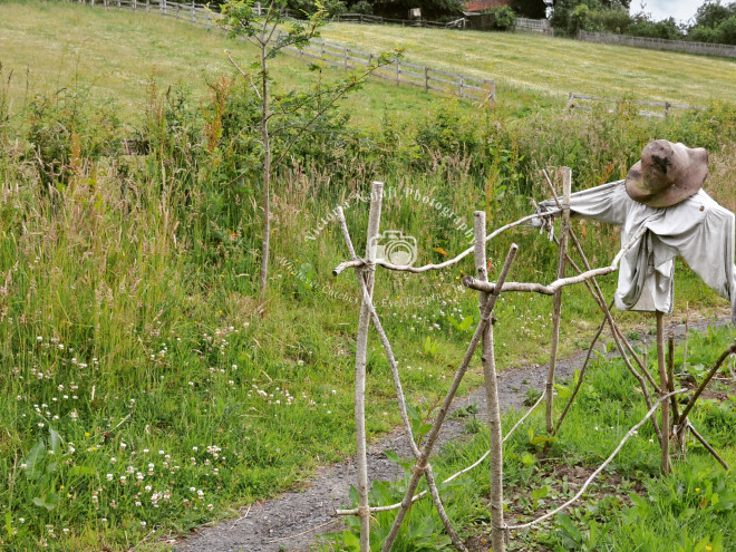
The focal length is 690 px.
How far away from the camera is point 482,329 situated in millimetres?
2445

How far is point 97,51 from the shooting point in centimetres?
2230

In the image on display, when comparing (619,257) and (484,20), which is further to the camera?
(484,20)

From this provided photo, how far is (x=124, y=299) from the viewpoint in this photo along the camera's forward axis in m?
5.04

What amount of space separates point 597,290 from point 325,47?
967 inches

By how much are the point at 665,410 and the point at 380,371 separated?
8.23 feet

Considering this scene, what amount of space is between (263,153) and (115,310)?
2.49 m

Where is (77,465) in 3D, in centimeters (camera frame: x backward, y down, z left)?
(-389, 104, 159)

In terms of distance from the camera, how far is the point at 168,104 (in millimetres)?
7656

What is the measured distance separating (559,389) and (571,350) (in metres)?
1.54

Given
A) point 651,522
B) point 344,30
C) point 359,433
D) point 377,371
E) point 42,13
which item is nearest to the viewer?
point 359,433

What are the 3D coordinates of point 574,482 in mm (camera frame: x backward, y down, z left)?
(-3867, 1151, -1161)

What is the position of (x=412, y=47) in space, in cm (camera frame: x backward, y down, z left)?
(-3547, -1198, -232)

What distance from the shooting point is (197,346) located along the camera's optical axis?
207 inches

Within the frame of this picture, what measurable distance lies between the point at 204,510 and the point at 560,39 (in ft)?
164

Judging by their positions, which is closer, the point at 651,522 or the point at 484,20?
the point at 651,522

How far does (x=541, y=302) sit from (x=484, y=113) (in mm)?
3467

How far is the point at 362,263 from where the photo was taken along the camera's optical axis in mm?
2668

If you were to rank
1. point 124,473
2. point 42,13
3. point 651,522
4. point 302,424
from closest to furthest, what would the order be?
point 651,522
point 124,473
point 302,424
point 42,13

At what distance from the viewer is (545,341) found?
22.0 feet

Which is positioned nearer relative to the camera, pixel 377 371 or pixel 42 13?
pixel 377 371

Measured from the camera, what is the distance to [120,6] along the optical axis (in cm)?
3663

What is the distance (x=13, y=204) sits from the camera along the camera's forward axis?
5.22 metres
